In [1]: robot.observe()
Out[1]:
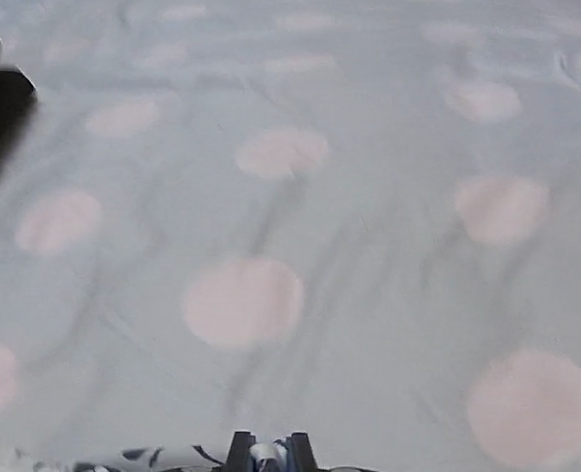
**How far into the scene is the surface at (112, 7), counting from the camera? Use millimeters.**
Approx. 797 millimeters.

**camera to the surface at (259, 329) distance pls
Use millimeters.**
Approx. 305 millimeters.

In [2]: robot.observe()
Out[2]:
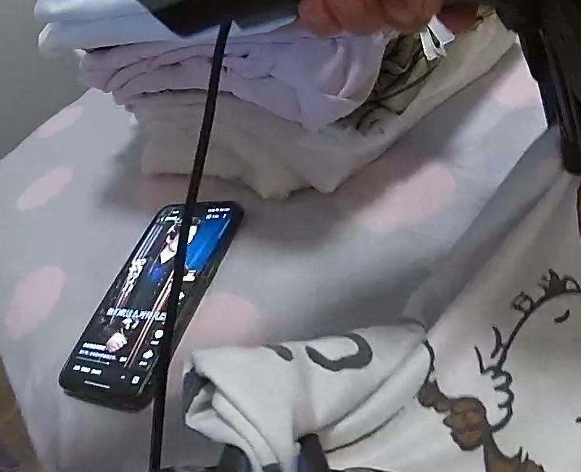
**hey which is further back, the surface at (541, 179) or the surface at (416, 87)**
The surface at (416, 87).

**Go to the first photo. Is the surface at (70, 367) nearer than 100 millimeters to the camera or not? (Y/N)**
N.

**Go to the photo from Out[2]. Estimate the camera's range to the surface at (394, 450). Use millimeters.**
Approx. 193 millimeters.

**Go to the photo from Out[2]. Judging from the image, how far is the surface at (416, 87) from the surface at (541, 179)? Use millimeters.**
Approx. 94 millimeters.

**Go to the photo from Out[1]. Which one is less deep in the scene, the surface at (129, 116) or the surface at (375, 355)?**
The surface at (375, 355).

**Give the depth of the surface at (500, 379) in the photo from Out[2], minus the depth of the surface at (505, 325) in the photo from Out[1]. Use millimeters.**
-86 millimeters.

